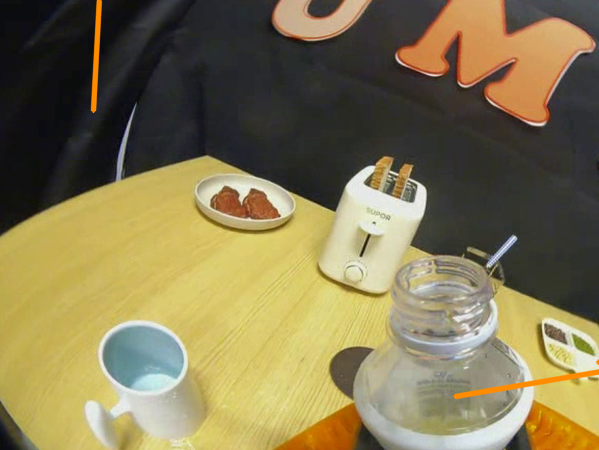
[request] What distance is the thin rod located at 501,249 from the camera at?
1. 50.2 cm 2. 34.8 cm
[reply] 1
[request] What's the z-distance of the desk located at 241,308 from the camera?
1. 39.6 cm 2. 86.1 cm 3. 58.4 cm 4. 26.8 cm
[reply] 1
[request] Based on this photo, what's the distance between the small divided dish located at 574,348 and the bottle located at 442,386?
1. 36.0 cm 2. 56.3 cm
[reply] 2
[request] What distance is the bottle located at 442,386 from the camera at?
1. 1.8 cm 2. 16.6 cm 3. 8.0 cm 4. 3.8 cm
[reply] 3
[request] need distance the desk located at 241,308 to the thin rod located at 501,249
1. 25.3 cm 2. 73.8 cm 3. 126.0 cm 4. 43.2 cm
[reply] 4
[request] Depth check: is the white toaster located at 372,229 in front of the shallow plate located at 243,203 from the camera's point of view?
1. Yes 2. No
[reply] 1
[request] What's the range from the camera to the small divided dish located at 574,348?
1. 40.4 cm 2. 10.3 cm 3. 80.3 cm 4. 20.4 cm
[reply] 1
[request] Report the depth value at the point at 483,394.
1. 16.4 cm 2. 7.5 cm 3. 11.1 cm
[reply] 2
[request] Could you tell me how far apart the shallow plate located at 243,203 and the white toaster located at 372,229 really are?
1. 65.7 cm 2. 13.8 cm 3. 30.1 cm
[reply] 3
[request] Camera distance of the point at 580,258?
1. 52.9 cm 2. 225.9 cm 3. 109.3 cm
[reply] 1
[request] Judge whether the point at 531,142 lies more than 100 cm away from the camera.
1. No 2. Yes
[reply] 1
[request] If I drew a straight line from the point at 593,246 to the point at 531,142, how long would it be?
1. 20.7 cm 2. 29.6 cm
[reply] 2
